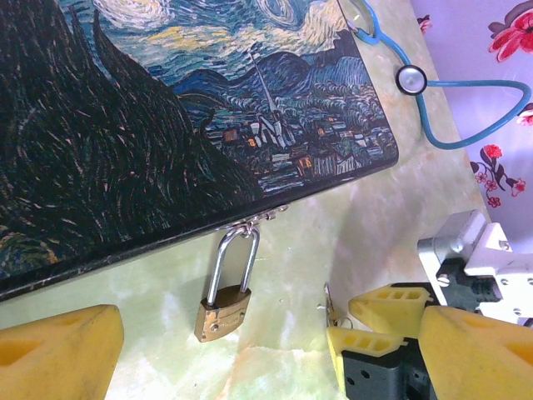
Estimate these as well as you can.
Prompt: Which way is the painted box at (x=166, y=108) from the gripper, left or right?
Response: Left.

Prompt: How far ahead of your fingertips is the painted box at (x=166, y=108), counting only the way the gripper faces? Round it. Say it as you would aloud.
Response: Four centimetres.

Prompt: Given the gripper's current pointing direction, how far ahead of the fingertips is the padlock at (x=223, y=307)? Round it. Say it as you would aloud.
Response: Five centimetres.

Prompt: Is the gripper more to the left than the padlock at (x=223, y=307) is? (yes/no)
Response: No.

